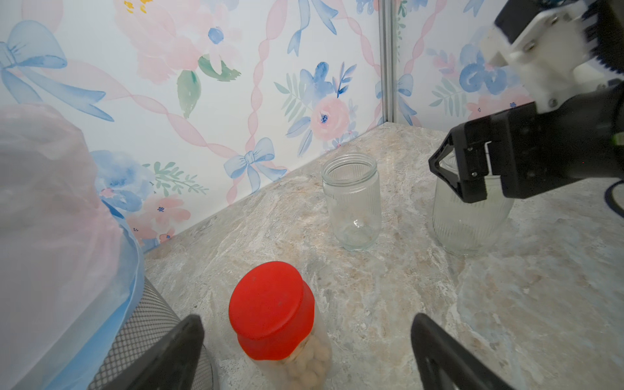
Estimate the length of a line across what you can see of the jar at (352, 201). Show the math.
Real span: about 13.9 cm
Edge pixels: (348, 154), (358, 249)
Span in the image = sqrt((358 - 348)^2 + (249 - 154)^2) = 96 px
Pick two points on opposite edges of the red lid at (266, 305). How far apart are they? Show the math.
Real span: about 6.9 cm
Edge pixels: (245, 275), (296, 346)
Span in the image = sqrt((296 - 245)^2 + (346 - 275)^2) = 87 px
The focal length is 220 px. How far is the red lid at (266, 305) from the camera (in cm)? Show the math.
Depth = focal length * real span / span in the image = 220 * 6.9 / 87 = 17.4 cm
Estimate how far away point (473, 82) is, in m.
0.530
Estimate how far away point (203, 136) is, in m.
0.510
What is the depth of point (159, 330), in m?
0.182
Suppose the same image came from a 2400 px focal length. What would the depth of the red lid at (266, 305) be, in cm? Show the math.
Depth = focal length * real span / span in the image = 2400 * 6.9 / 87 = 190.3 cm
